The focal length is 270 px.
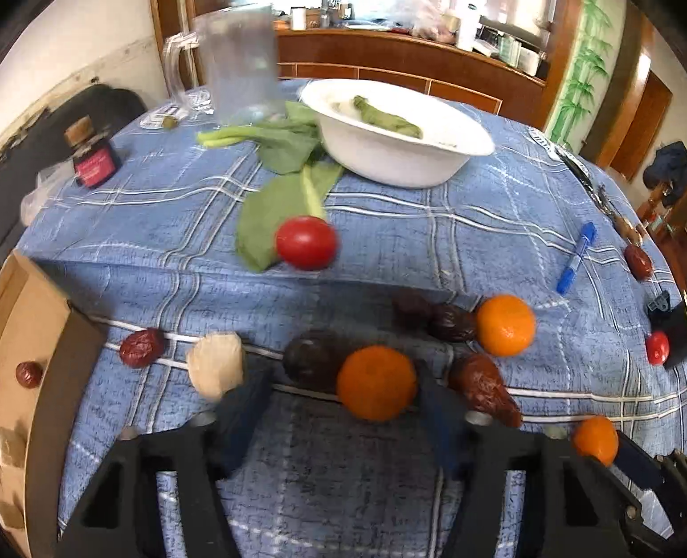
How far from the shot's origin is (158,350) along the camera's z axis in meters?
0.115

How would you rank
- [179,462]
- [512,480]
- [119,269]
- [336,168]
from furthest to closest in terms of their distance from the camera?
[336,168] → [119,269] → [512,480] → [179,462]

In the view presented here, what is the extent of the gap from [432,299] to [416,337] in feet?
0.067

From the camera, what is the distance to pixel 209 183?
19.2cm

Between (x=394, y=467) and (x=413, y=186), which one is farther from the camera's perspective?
(x=413, y=186)

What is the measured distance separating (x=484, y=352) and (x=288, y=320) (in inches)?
4.08

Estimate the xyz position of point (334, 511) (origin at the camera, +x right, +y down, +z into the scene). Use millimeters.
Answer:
(-4, 97, 84)

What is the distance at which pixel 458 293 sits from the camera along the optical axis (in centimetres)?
13.4

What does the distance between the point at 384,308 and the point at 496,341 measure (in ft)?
0.197

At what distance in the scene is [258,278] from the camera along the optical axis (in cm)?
13.9

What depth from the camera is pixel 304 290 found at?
141mm

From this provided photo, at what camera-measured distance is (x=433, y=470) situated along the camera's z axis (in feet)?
0.312

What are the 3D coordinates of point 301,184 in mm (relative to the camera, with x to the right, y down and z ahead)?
(-30, -69, 188)

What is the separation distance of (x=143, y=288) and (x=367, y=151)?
17.0 cm

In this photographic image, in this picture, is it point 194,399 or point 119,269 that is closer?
point 194,399

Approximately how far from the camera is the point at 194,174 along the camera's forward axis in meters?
0.209

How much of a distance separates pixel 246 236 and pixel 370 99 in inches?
6.92

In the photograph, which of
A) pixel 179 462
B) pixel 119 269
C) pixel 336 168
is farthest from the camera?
pixel 336 168

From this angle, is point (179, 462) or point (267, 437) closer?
point (179, 462)

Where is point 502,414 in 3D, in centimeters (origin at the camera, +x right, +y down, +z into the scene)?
(6.8, 5.6, 9.1)

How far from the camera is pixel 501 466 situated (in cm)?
5.0

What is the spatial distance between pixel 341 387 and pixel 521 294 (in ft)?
0.411

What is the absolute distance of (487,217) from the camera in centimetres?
18.8
